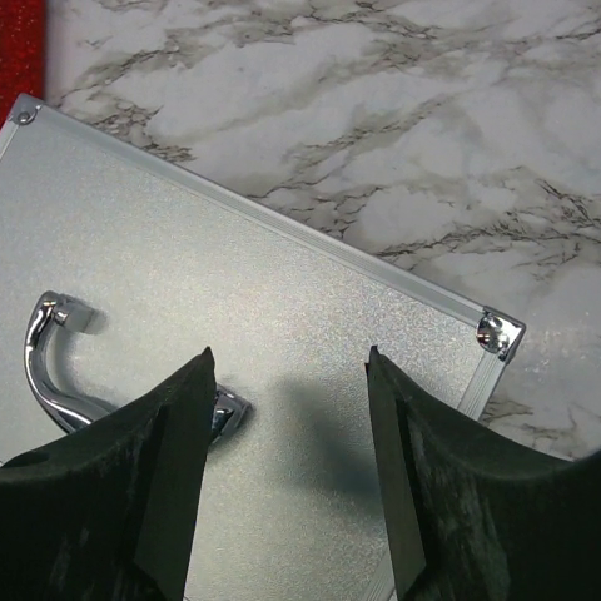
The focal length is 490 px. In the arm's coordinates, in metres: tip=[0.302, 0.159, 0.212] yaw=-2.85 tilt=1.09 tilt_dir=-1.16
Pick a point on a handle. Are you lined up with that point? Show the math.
Handle: pixel (74, 412)
Going straight down, the gripper lands at: (309, 373)
Error right in the picture ≈ -0.090 m
Error up in the picture ≈ -0.014 m
Picture right, in the arm's axes = (cos(yaw), sin(yaw)) = (cos(-2.85), sin(-2.85)) = (-0.958, -0.287)
Picture up, in the arm's axes = (-sin(yaw), cos(yaw)) = (0.287, -0.958)
Move = error right × picture right + error up × picture up = -0.090 × (-0.958, -0.287) + (-0.014) × (0.287, -0.958) = (0.082, 0.039) m
Target = tip + move = (0.302, 0.159) + (0.082, 0.039) = (0.384, 0.198) m
Length of the move = √(0.082² + 0.039²) = 0.091 m
Lined up (within 0.02 m)? 0.091 ≥ 0.02, so no
